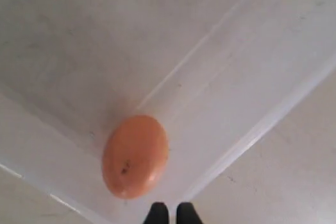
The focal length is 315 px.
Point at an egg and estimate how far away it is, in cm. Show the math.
Location: (134, 156)
Endpoints: (121, 198), (148, 115)
Size in the image = sqrt((148 - 121)^2 + (198 - 115)^2) = 87 px
True size: about 5.6 cm
Distance from the camera = focal length * true size / size in the image = 315 * 5.6 / 87 = 20.3 cm
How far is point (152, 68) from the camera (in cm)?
21.8
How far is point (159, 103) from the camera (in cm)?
22.9
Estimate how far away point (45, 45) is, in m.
0.195
